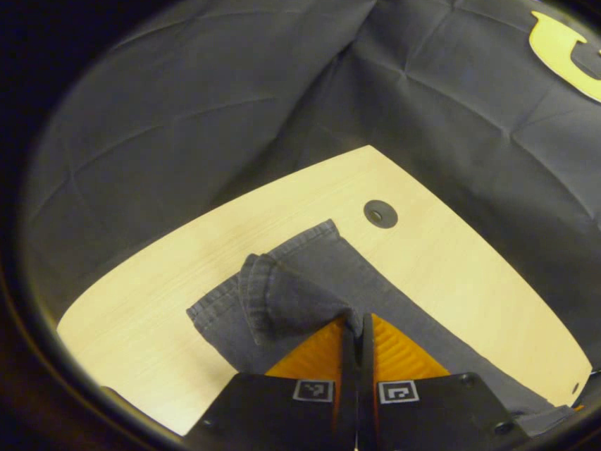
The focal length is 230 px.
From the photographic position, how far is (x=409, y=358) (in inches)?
2.85

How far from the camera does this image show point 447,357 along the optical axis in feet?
0.63

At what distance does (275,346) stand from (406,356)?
0.521ft

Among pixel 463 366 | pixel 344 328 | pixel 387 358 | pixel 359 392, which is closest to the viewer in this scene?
pixel 359 392

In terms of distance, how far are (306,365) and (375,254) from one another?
22.2 centimetres

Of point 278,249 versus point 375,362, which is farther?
point 278,249

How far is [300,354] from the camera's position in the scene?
0.289 feet

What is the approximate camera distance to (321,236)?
11.14 inches

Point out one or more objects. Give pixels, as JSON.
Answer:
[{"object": "jeans", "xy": [298, 299]}, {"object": "wooden table", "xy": [467, 278]}]

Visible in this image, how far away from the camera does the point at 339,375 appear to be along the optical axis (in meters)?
0.07

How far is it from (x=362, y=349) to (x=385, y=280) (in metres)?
0.18

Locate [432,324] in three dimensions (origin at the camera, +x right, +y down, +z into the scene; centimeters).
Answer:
(15.7, 14.4, 22.1)

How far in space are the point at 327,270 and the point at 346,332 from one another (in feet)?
0.50

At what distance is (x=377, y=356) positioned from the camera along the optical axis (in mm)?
80

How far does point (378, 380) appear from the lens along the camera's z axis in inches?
2.40

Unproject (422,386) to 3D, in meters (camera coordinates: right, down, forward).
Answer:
(0.035, 0.061, 0.048)

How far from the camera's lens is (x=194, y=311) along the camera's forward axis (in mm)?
210

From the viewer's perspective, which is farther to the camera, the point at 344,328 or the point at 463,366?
the point at 463,366
